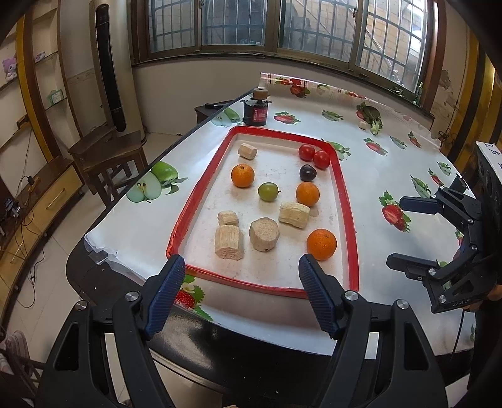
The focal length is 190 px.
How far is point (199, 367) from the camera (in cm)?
12.5
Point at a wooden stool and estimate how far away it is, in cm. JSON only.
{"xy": [107, 157], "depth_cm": 85.4}
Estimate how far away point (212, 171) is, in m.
0.29
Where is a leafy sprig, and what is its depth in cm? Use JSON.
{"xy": [373, 118], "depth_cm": 52.0}
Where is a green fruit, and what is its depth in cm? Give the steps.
Location: (268, 191)
Endpoints: (259, 186), (277, 197)
Size in the image = √((277 − 259)² + (197 − 186)²) = 21 px
Actual size ≈ 2.8 cm
Distance from the camera = focal length × actual size ÷ size in the image = 190 × 2.8 ÷ 21 = 25.3 cm
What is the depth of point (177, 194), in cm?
27.3
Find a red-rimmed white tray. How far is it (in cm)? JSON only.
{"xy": [201, 195], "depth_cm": 25.5}
